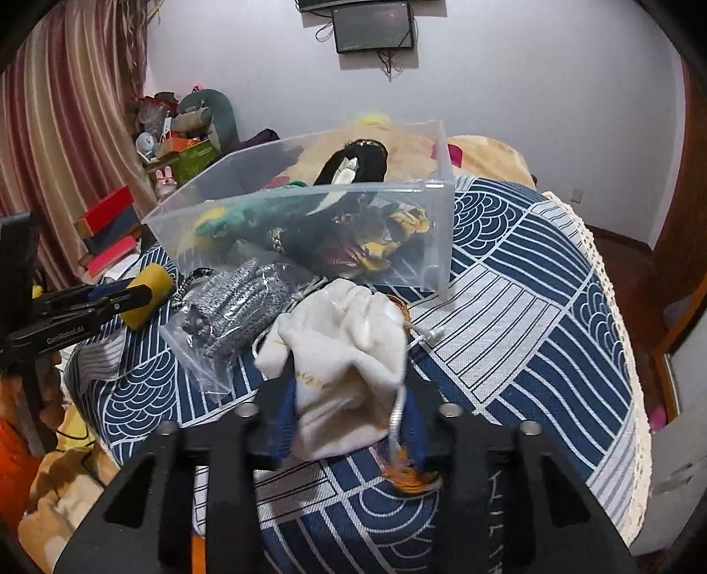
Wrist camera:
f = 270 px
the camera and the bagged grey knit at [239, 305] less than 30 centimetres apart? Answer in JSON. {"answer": true}
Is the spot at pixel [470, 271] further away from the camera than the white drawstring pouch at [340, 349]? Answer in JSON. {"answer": true}
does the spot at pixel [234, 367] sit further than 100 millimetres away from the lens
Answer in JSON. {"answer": true}
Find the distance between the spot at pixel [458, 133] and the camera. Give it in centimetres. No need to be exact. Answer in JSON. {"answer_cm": 121}
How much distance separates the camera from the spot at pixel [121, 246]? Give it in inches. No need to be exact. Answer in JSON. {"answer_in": 29}
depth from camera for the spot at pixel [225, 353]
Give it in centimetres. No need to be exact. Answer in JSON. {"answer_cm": 15}
